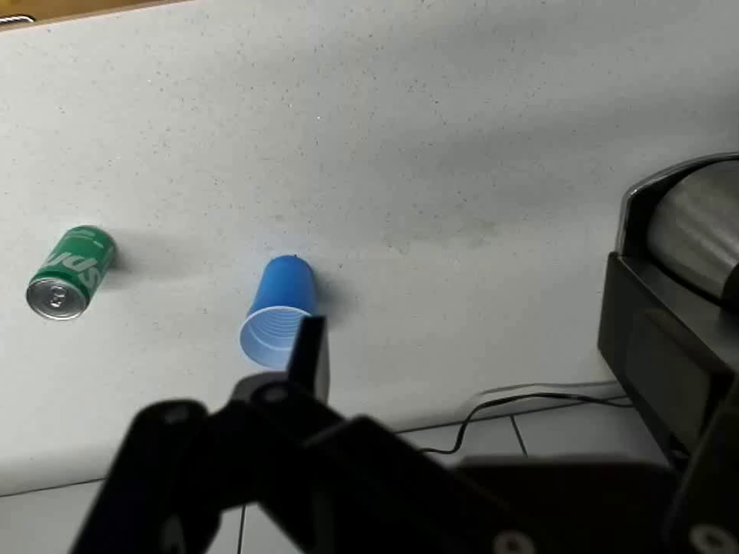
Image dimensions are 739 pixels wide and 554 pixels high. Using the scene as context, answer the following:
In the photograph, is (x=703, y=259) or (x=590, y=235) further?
(x=590, y=235)

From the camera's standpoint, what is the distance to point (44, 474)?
0.851m

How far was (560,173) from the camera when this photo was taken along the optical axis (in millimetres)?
616

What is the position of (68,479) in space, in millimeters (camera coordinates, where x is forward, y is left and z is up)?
(861, 457, -309)

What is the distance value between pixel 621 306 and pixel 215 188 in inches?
18.82

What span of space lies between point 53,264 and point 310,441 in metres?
0.543

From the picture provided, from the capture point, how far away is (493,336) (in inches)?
29.48

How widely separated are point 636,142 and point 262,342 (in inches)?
17.72

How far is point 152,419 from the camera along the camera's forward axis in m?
0.106

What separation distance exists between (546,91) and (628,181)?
5.89 inches

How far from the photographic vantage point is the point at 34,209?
606mm

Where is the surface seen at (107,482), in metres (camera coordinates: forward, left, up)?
(0.092, 0.043, -0.033)

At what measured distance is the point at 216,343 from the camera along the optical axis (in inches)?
28.61

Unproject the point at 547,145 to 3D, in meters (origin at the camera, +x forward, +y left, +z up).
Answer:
(0.595, -0.188, 0.139)

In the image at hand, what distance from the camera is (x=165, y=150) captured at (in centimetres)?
57.7

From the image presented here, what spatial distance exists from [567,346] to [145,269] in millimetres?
550

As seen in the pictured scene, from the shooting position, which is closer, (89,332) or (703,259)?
(703,259)

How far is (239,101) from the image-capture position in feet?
1.810

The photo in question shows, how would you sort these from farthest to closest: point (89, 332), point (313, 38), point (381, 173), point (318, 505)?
point (89, 332) → point (381, 173) → point (313, 38) → point (318, 505)

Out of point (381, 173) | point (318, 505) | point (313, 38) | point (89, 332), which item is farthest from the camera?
point (89, 332)

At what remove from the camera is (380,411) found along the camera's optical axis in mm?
817

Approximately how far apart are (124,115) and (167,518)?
1.799ft
